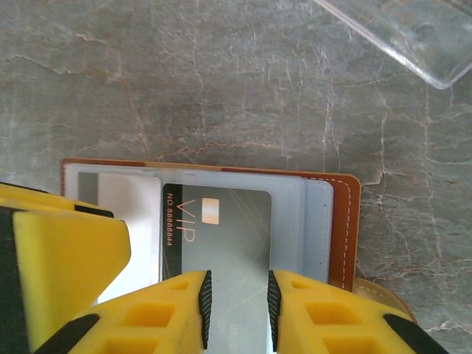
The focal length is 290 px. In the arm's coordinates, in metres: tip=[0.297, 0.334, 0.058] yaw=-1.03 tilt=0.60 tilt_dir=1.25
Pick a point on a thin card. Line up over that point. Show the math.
Thin card: at (215, 228)
Going straight down, the gripper lands at: (266, 260)
Gap right in the image ≈ -0.022 m
Gap up in the image ≈ 0.011 m
Image right, in the arm's axes = (cos(yaw), sin(yaw)) = (cos(-1.03), sin(-1.03)) = (0.515, -0.857)
Image up, in the arm's axes = (-sin(yaw), cos(yaw)) = (0.857, 0.515)
Move = gap right × image right + gap up × image up = -0.022 × (0.515, -0.857) + 0.011 × (0.857, 0.515) = (-0.002, 0.025) m
Target = tip + move = (0.297, 0.334) + (-0.002, 0.025) = (0.295, 0.359) m
Length of the move = √((-0.002)² + 0.025²) = 0.025 m
Lined up before moving (within 0.02 m)? 0.025 ≥ 0.02, so no
